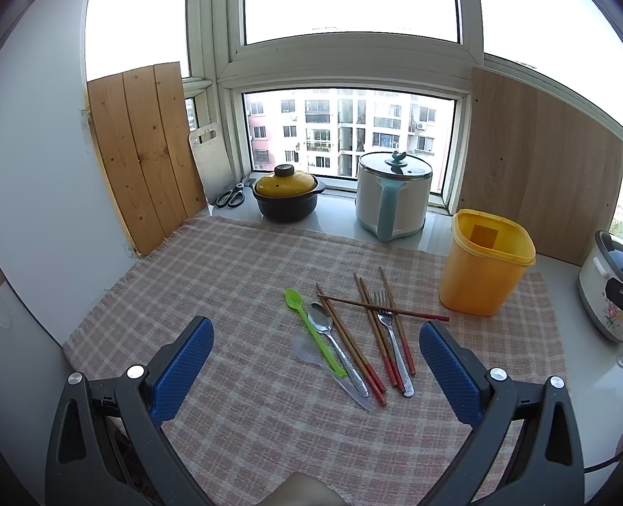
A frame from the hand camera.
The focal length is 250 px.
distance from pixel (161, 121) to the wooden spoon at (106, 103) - not in view
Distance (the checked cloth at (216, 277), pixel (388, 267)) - 332 mm
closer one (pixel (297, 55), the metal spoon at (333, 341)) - the metal spoon at (333, 341)
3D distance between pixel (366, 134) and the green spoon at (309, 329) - 545 mm
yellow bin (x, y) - (485, 269)
